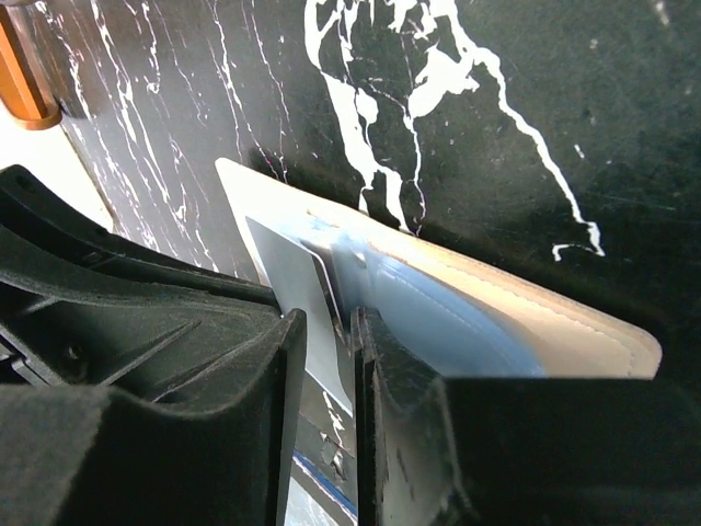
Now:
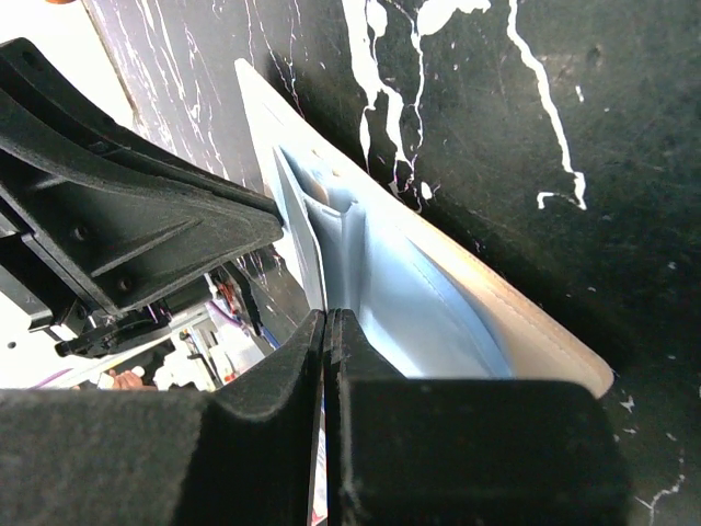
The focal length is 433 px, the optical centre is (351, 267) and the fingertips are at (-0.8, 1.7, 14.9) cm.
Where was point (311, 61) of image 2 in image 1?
[303, 153]
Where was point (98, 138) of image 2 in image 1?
[92, 250]
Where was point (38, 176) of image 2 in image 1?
[30, 300]
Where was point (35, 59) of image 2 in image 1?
[29, 182]
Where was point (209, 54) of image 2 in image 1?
[195, 158]
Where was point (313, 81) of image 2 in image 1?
[306, 170]
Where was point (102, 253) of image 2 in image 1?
[98, 370]
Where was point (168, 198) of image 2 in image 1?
[164, 304]
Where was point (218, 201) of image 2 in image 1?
[216, 299]
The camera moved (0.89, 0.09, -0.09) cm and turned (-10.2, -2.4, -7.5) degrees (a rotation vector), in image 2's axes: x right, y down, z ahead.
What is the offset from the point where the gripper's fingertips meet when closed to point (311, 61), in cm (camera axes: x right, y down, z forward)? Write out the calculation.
In image 1: (303, 153)
Lens distortion: small
With the camera's turn undone = (303, 153) rotated by (10.2, 2.4, 7.5) degrees = (340, 62)
Shift in x = 340 − 311 = 29 px
Pixels from centre = 340 − 351 = -11 px
Depth = (focal length × move right − pixels from centre × move ahead) ÷ shift = (433 × 0.89 − (-11) × (-0.09)) ÷ 29 = (385.37 − 0.99) ÷ 29 = 384.38 ÷ 29 = 13.3 cm
Right of the camera = (x − centre x) × depth ÷ focal length = (311 − 351) × 13.3 ÷ 433 = -1.2 cm
Down from the camera = (y − centre y) × depth ÷ focal length = (61 − 267) × 13.3 ÷ 433 = -6.3 cm
From the fingertips = (right, down, depth) − fingertips = (-1.2, -6.3, 13.3) − (-0.8, 1.7, 14.9) = (-0.4, -8.0, -1.6) cm
Between the fingers? no
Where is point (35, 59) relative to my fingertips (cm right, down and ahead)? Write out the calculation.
In image 1: (29, 182)
Lens distortion: small
With the camera's turn undone = (29, 182) rotated by (10.2, 2.4, 7.5) degrees = (57, 60)
Shift in x = 57 − 35 = 22 px
Pixels from centre = 57 − 351 = -294 px
Depth = (focal length × move right − pixels from centre × move ahead) ÷ shift = (433 × 0.89 − (-294) × (-0.09)) ÷ 22 = (385.37 − 26.46) ÷ 22 = 358.91 ÷ 22 = 16.3 cm
Right of the camera ≈ -12.1 cm
Down from the camera ≈ -7.9 cm
From the fingertips = (right, down, depth) − fingertips = (-12.1, -7.9, 16.3) − (-0.8, 1.7, 14.9) = (-11.3, -9.6, 1.4) cm
Between the fingers? no
